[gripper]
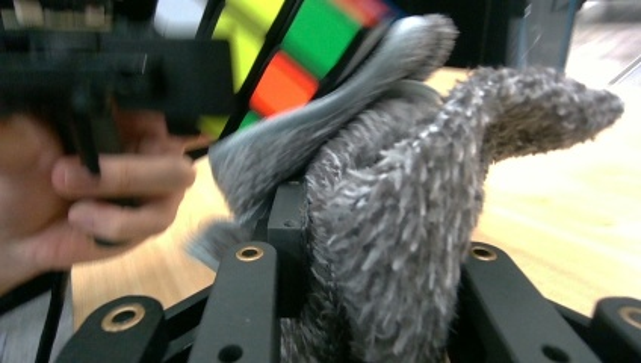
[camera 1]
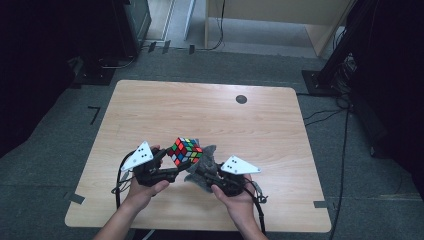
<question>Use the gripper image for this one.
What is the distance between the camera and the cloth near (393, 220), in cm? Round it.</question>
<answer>Roughly 6 cm from the viewpoint.</answer>
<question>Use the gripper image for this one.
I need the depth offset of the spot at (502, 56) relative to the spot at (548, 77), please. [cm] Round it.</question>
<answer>I'd say 121 cm.</answer>
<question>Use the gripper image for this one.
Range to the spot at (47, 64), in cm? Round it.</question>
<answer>9 cm, roughly.</answer>
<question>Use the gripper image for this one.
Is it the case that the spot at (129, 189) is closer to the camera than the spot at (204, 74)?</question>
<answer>No</answer>
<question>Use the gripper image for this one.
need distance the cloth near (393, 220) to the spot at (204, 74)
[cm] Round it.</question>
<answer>They're about 6 cm apart.</answer>
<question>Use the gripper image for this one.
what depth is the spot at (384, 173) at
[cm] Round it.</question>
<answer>6 cm or so.</answer>
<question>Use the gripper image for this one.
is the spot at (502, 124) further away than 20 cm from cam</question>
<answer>No</answer>
